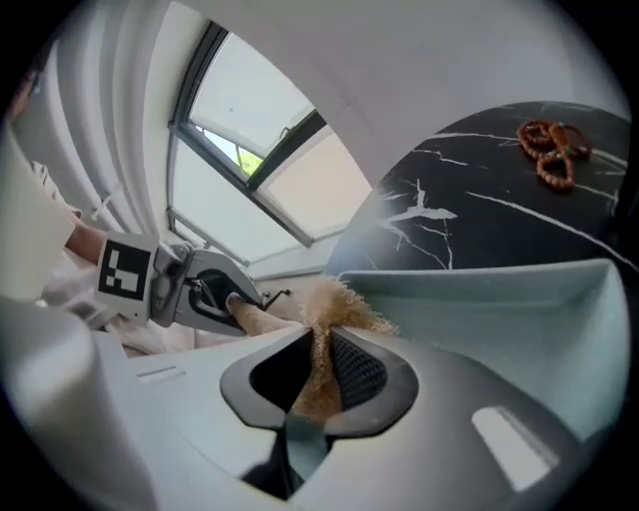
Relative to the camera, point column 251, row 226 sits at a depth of 5 ft.
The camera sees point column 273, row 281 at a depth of 6 ft.
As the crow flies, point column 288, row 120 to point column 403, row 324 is 4 ft.
